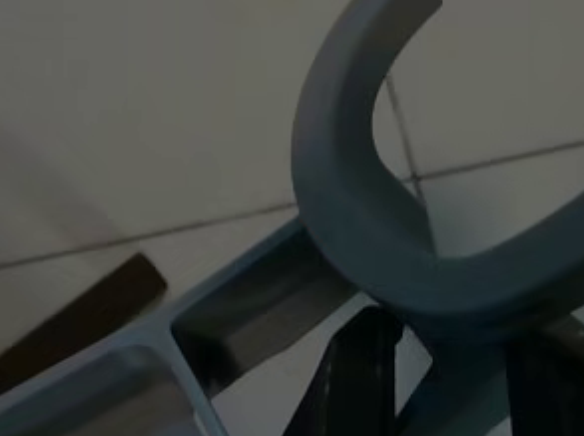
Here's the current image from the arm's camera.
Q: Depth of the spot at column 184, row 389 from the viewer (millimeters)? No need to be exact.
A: About 127 millimetres
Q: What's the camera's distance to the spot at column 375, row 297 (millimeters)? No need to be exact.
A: About 98 millimetres
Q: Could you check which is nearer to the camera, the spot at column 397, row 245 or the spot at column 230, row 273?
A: The spot at column 397, row 245
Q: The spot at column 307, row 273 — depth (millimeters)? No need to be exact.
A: About 125 millimetres
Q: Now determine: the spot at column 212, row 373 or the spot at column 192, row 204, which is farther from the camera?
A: The spot at column 192, row 204
